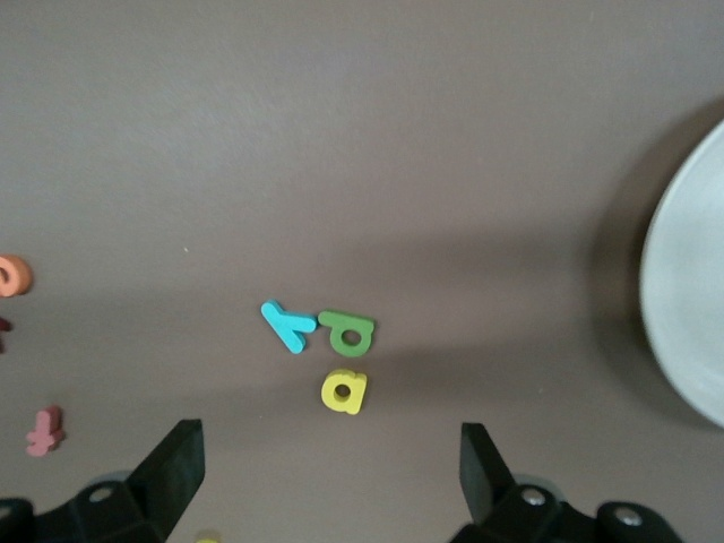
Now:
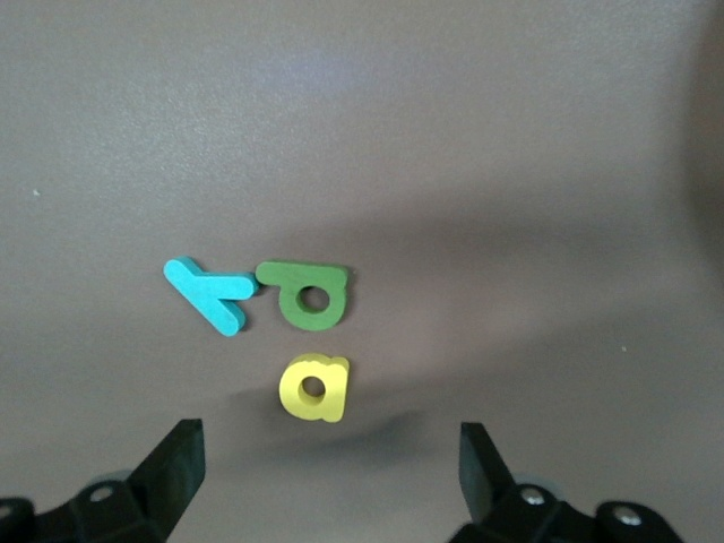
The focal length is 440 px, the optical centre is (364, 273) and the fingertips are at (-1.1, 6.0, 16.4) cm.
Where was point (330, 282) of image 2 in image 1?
[363, 328]
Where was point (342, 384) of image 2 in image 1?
[362, 391]
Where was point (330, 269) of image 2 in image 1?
[364, 321]
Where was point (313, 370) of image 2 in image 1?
[344, 380]
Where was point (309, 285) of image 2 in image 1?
[349, 329]
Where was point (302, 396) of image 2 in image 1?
[335, 396]
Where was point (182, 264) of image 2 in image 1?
[273, 306]
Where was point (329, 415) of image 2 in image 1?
[351, 409]
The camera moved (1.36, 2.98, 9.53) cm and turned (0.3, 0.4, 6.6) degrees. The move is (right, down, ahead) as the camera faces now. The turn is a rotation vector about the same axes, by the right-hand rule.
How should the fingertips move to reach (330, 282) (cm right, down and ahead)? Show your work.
In image 1: (363, 328)
Lens distortion: small
Corrected for the turn = (363, 328) rotated by (-0.3, -0.4, -6.6) degrees = (366, 330)
Shift in y = 330 − 282 = 48 px
Pixels from centre = 330 − 273 = 57 px
Depth = (focal length × move down − pixels from centre × move ahead) ÷ shift = (440 × 2.98 − 57 × 9.53) ÷ 48 = (1311.2 − 543.21) ÷ 48 = 767.99 ÷ 48 = 16.0 cm
Right of the camera = (x − centre x) × depth ÷ focal length = (330 − 364) × 16.0 ÷ 440 = -1.2 cm
Down from the camera = (y − centre y) × depth ÷ focal length = (282 − 273) × 16.0 ÷ 440 = 0.3 cm
From the fingertips = (right, down, depth) − fingertips = (-1.2, 0.3, 16.0) − (-1.1, 6.0, 16.4) = (-0.1, -5.7, -0.4) cm
Between the fingers? no
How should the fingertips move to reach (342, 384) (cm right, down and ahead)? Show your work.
In image 1: (362, 391)
Lens distortion: small
Corrected for the turn = (362, 391) rotated by (-0.3, -0.4, -6.6) degrees = (373, 393)
Shift in x = 373 − 342 = 31 px
Pixels from centre = 373 − 364 = 9 px
Depth = (focal length × move right − pixels from centre × move ahead) ÷ shift = (440 × 1.36 − 9 × 9.53) ÷ 31 = (598.4 − 85.77) ÷ 31 = 512.63 ÷ 31 = 16.5 cm
Right of the camera = (x − centre x) × depth ÷ focal length = (342 − 364) × 16.5 ÷ 440 = -0.8 cm
Down from the camera = (y − centre y) × depth ÷ focal length = (384 − 273) × 16.5 ÷ 440 = 4.2 cm
From the fingertips = (right, down, depth) − fingertips = (-0.8, 4.2, 16.5) − (-1.1, 6.0, 16.4) = (0.3, -1.8, 0.1) cm
Between the fingers? maybe
